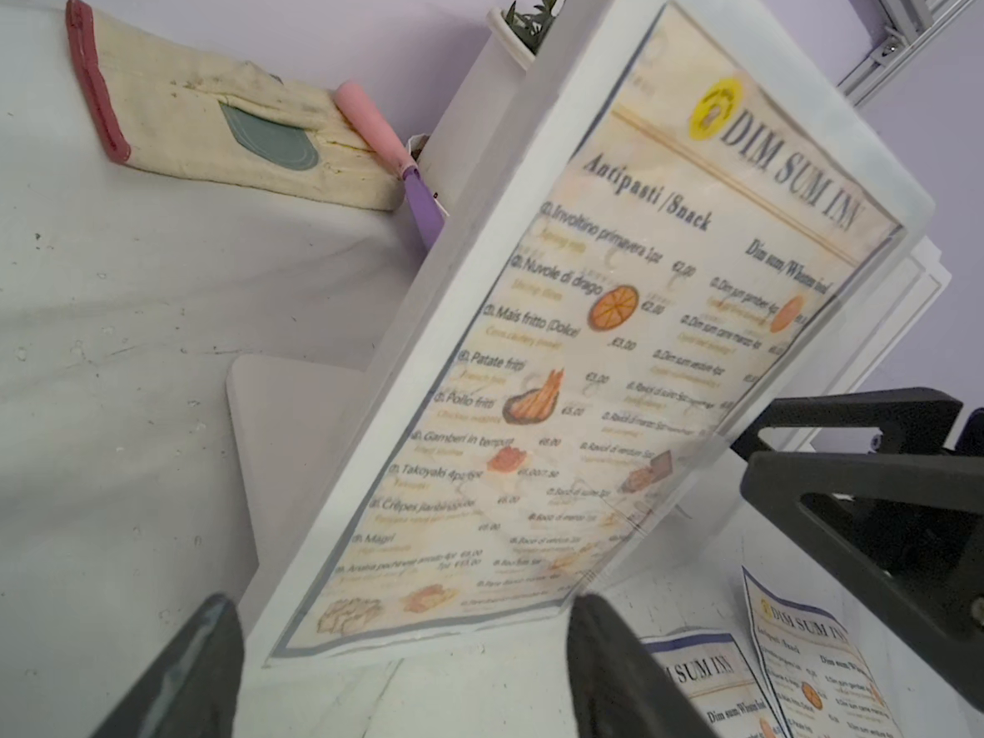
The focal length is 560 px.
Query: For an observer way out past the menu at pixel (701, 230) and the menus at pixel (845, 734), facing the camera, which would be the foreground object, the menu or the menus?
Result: the menus
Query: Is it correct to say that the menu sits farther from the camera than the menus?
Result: no
